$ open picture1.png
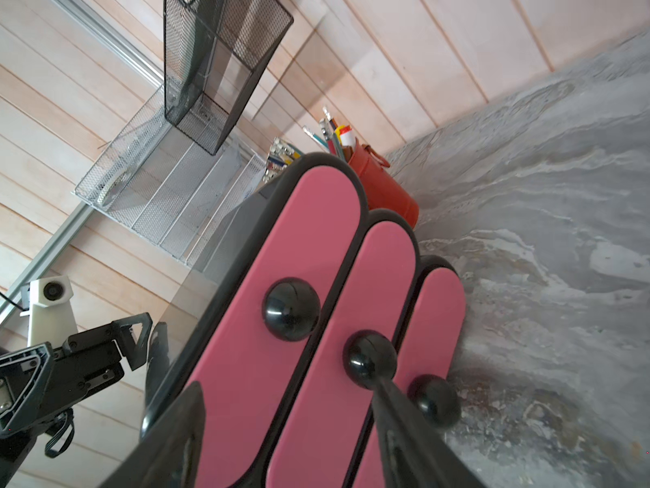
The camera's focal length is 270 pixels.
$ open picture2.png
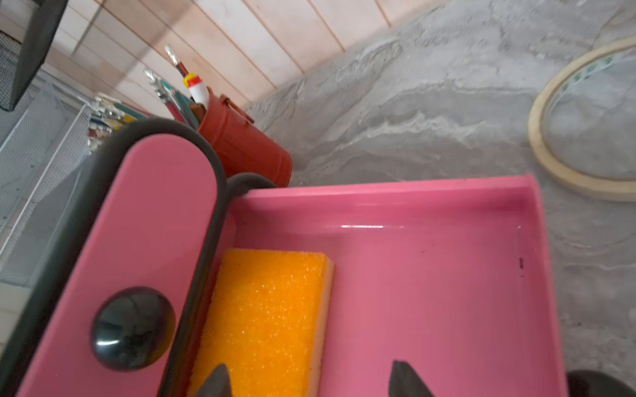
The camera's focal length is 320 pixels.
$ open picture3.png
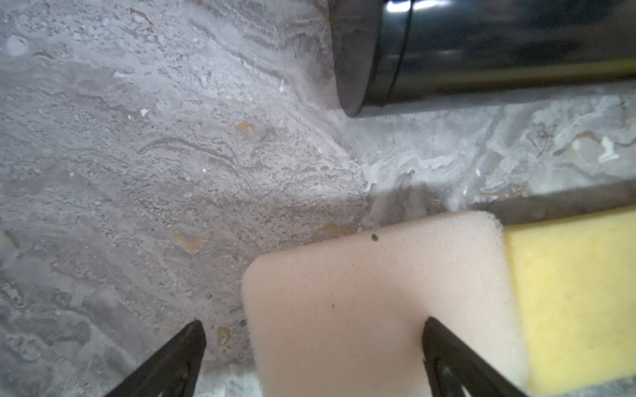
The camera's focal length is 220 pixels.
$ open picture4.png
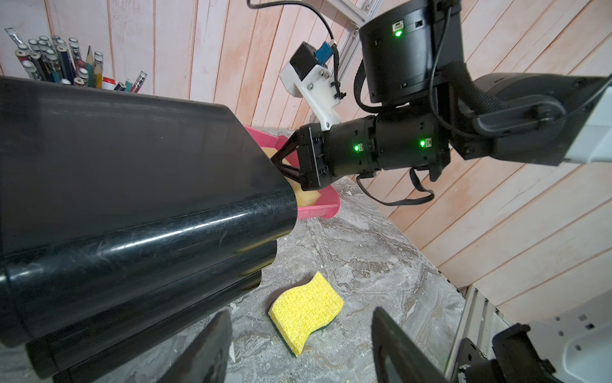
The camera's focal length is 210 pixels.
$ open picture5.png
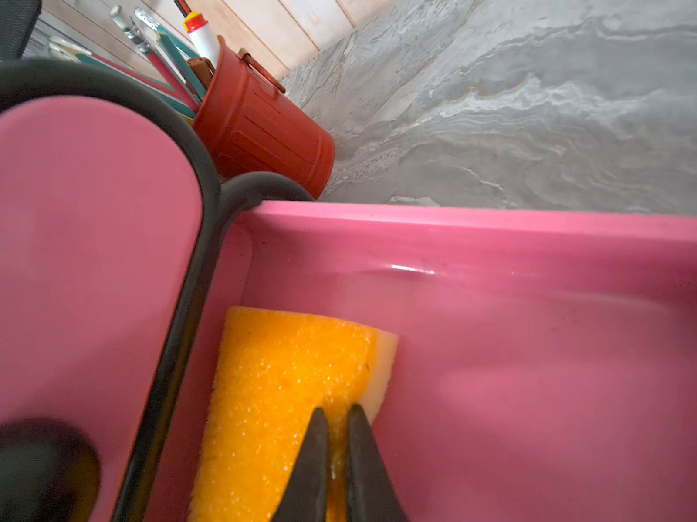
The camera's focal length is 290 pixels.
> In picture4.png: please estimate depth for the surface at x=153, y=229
I'd say 133 millimetres.
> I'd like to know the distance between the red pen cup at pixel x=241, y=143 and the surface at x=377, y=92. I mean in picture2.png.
It's about 150 millimetres.
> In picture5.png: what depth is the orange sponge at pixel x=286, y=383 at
Estimated at 96 millimetres.
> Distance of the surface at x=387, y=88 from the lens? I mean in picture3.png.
Somewhere near 72 millimetres.
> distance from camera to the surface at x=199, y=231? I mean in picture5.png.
It's roughly 103 millimetres from the lens.
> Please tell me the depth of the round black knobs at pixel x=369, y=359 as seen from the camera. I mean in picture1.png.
The round black knobs at pixel x=369, y=359 sits about 158 millimetres away.
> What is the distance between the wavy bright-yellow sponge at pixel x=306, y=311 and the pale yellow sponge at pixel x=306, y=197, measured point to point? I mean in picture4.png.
My estimate is 155 millimetres.
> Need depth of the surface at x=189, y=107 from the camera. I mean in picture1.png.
607 millimetres or so.
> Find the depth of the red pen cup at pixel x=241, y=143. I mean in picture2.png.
It's roughly 324 millimetres from the lens.
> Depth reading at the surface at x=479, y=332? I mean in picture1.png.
Its depth is about 225 millimetres.
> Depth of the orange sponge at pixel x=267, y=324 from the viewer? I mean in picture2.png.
About 175 millimetres.
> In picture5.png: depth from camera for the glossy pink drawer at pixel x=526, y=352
Depth: 95 millimetres.
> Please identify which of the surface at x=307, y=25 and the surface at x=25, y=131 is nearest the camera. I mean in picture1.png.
the surface at x=307, y=25
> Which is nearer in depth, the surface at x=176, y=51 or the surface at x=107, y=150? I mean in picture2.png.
The surface at x=107, y=150 is closer to the camera.
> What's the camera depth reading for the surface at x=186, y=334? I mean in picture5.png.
I'd say 99 millimetres.
